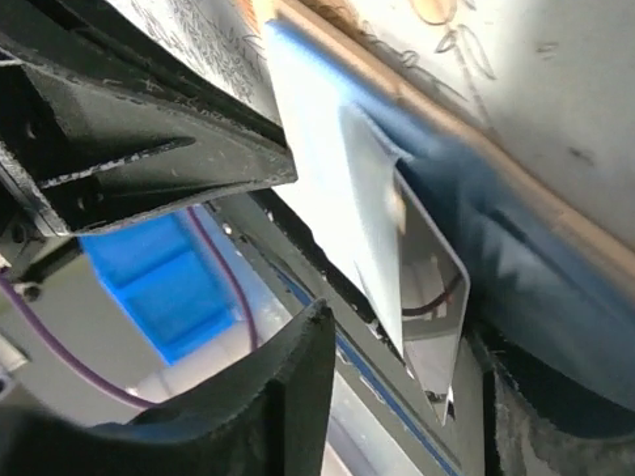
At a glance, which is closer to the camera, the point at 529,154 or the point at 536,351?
the point at 529,154

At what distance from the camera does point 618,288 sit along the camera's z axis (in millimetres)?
89

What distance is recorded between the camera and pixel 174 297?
78.6 centimetres

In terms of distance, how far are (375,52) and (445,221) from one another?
41 mm

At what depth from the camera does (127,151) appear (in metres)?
0.192

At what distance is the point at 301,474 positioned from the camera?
0.335 feet

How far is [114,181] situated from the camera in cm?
20.4

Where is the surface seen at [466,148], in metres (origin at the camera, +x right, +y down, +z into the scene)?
(0.029, -0.018, 0.109)

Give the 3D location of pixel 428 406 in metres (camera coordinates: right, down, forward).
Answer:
(0.048, 0.072, 0.238)

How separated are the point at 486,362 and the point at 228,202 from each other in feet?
0.965

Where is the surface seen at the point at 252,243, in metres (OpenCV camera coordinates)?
(-0.040, 0.004, 0.372)

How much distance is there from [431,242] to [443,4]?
0.052m

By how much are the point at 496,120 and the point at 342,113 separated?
0.149 ft

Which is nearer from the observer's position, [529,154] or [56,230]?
[529,154]

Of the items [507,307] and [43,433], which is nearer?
[43,433]

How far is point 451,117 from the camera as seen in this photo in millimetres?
112

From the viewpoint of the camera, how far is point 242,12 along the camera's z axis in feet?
0.587

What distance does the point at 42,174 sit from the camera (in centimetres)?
18.8

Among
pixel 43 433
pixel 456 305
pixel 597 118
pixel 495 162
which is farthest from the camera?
pixel 456 305

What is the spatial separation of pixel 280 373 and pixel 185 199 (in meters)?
0.120

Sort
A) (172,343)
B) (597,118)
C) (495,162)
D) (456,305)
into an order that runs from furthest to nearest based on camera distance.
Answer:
1. (172,343)
2. (456,305)
3. (495,162)
4. (597,118)

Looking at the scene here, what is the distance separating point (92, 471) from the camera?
0.137 feet
